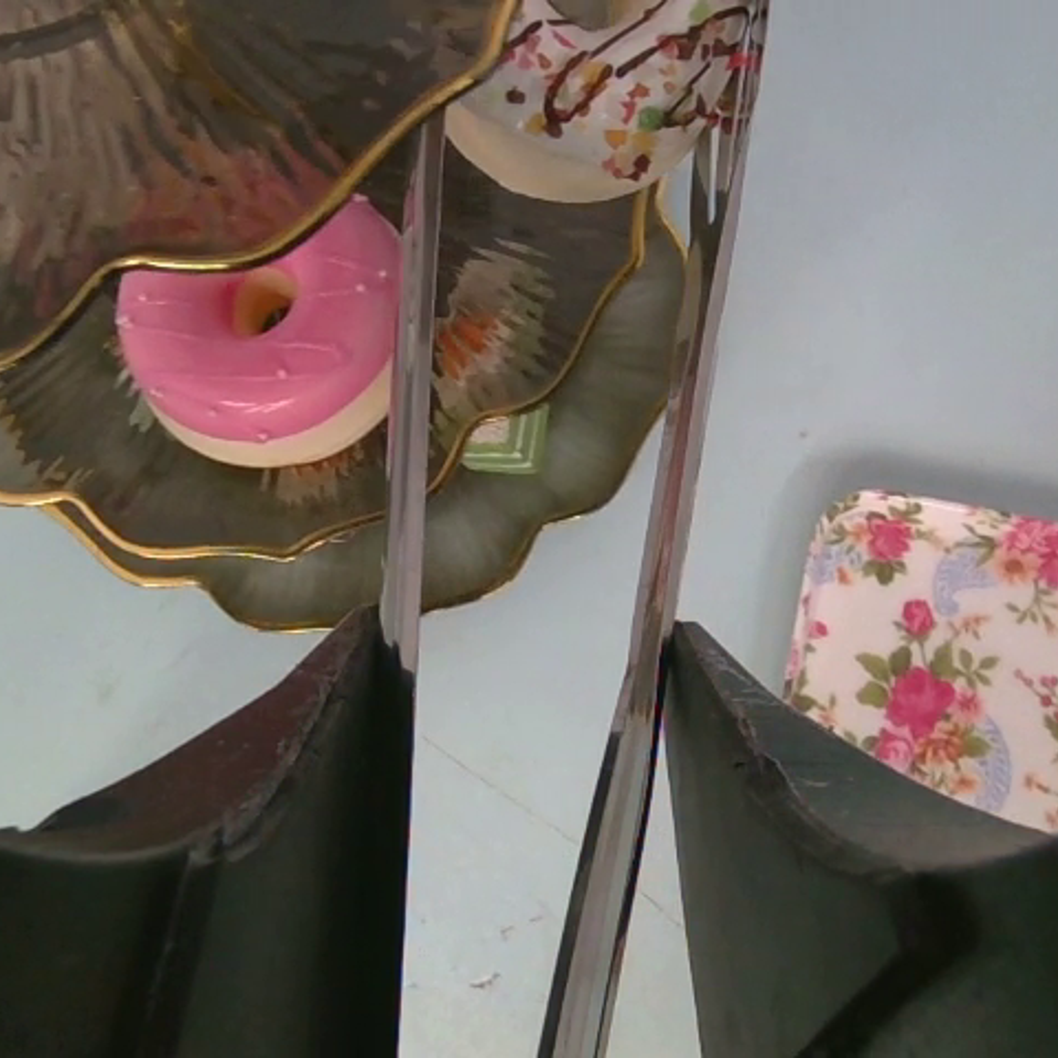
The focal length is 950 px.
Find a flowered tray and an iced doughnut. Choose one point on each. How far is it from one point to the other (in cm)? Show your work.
Flowered tray: pixel (955, 605), depth ~ 35.1 cm
Iced doughnut: pixel (254, 347), depth ~ 20.5 cm
Gap across the image ~ 22.5 cm
Depth gap = 35.1 - 20.5 = 14.6 cm
Straight-line distance = sqrt(gap across the image**2 + depth gap**2) = sqrt(22.5**2 + 14.6**2) = 26.8 cm
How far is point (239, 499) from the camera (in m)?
0.310
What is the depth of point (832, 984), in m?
0.066
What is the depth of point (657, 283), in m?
0.325
